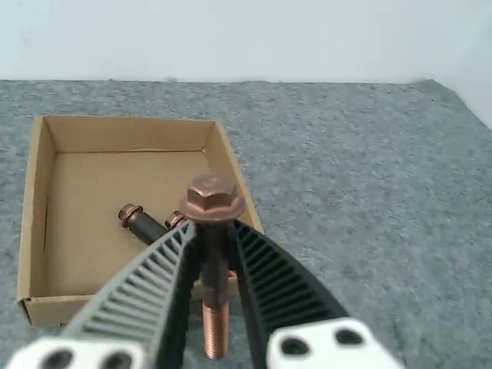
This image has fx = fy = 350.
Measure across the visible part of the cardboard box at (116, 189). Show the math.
Physical size: about 17.1 cm
Edge pixels: (21, 235), (227, 138)
Size in the image = sqrt((227 - 21)^2 + (235 - 138)^2) = 228 px
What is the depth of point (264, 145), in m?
0.384
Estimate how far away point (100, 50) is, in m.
0.355
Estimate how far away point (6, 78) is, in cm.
33.7
